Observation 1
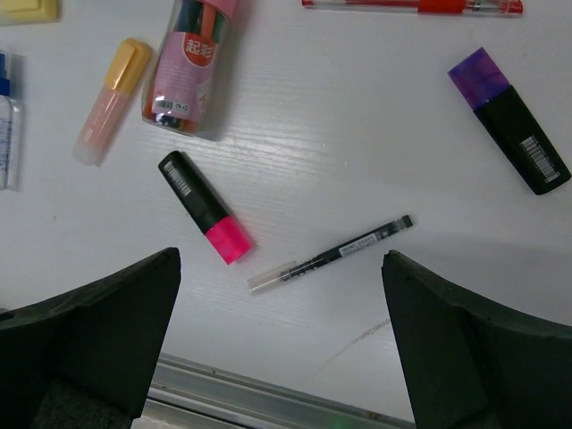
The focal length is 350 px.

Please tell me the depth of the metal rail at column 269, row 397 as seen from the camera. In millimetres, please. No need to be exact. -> around 308mm
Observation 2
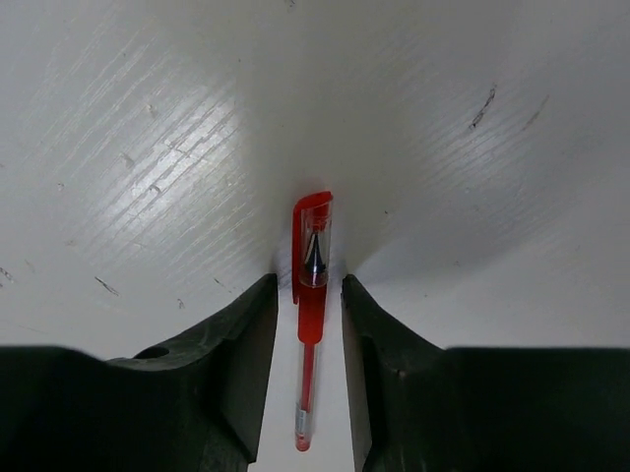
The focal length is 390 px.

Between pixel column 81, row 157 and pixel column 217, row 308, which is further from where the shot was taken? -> pixel column 217, row 308
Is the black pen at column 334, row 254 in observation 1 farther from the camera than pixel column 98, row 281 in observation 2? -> yes
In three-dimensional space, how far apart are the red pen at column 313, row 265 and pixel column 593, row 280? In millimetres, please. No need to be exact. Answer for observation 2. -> around 115mm
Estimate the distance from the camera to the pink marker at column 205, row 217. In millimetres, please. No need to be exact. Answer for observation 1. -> around 287mm
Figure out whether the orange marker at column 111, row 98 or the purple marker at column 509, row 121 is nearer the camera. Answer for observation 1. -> the purple marker
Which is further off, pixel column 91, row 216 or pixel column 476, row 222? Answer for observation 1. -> pixel column 91, row 216
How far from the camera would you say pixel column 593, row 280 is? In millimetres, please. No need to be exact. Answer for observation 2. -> around 155mm
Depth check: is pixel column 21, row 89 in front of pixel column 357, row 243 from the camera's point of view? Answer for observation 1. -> no
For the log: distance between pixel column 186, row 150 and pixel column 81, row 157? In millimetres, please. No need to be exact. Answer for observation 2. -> around 33mm
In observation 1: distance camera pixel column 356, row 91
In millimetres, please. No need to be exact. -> around 263mm
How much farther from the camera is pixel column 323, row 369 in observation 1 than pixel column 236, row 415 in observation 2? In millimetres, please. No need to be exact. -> 206mm
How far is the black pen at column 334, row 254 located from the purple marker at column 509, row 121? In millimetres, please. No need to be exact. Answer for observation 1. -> around 151mm
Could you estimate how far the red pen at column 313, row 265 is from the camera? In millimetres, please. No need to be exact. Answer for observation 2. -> around 139mm
